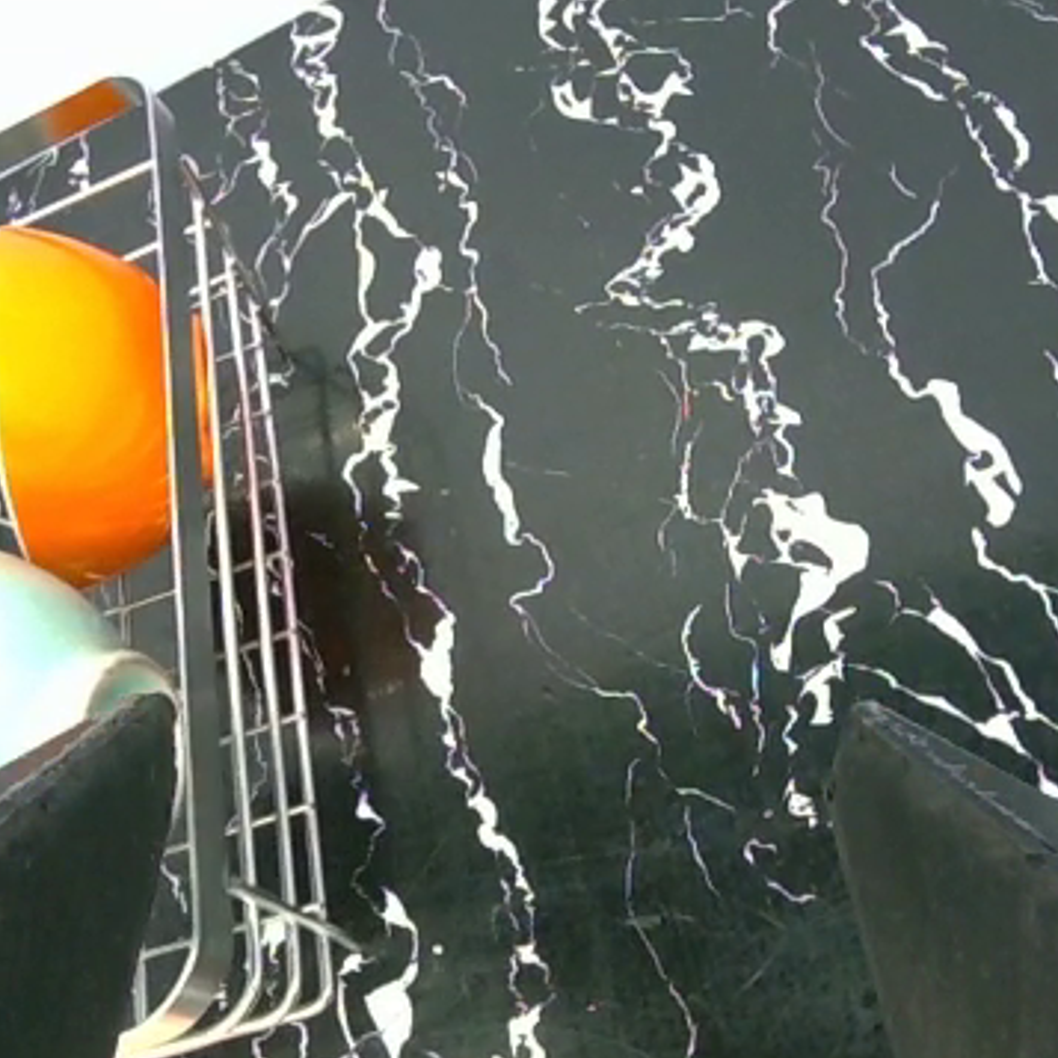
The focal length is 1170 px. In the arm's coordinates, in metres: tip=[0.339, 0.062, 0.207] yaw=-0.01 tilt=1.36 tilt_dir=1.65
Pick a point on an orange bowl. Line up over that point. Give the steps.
Orange bowl: at (66, 315)
Going straight down, the gripper lands at: (780, 955)
Offset right in the image ~ -0.154 m
Offset up in the image ~ 0.163 m
Image right, in the arm's axes = (cos(yaw), sin(yaw)) = (cos(-0.01), sin(-0.01)) = (1.000, -0.010)
Image up, in the arm's axes = (-sin(yaw), cos(yaw)) = (0.010, 1.000)
Move = offset right * image right + offset up * image up = -0.154 * (1.000, -0.010) + 0.163 * (0.010, 1.000) = (-0.152, 0.165) m
New position = tip + move = (0.339, 0.062) + (-0.152, 0.165) = (0.187, 0.227) m
Length of the move = sqrt((-0.152)**2 + 0.165**2) = 0.224 m
Already lined up (within 0.02 m)? 0.224 >= 0.02, so no
